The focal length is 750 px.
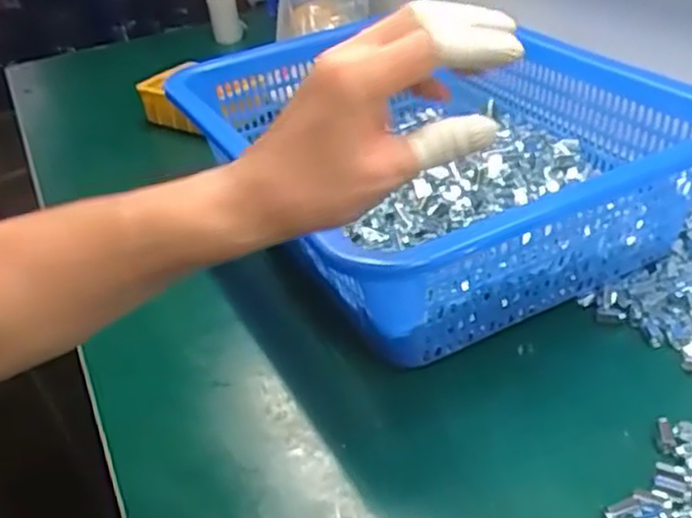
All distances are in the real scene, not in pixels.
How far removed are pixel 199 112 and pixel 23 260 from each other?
14.86 inches

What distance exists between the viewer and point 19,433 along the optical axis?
41.06 inches

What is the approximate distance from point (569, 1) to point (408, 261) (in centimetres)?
56.1

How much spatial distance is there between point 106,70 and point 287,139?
101.0 cm

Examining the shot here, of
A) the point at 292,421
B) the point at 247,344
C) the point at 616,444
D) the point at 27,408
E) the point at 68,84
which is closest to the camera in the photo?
the point at 616,444

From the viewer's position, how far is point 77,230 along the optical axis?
1.245 feet

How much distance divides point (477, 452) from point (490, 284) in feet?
0.379

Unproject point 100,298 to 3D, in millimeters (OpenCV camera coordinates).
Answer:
(-125, 20, 384)

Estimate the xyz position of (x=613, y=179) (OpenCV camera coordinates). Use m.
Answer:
(0.177, -0.053, 0.492)

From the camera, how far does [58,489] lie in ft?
3.662

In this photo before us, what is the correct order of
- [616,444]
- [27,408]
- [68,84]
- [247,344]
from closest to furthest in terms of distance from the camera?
[616,444] < [247,344] < [27,408] < [68,84]

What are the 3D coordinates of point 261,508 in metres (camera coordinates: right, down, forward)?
(-0.052, 0.155, 0.466)

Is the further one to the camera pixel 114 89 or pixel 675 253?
pixel 114 89

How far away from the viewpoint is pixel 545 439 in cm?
49.3

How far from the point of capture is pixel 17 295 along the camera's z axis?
1.239ft

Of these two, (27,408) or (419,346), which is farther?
(27,408)

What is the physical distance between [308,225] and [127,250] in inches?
3.55

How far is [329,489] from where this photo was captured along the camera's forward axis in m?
0.473

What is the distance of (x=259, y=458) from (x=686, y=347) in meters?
0.314

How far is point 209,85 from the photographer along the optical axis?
79.8 centimetres

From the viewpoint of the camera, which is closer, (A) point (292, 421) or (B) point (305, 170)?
(B) point (305, 170)

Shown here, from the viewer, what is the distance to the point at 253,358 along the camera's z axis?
59.6 centimetres

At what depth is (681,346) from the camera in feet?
1.784
